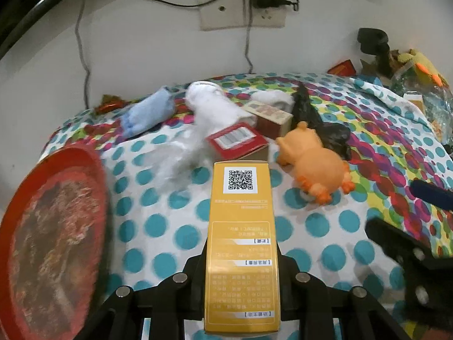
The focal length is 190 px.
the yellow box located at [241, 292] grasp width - 30 millimeters
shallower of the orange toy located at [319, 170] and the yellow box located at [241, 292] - the yellow box
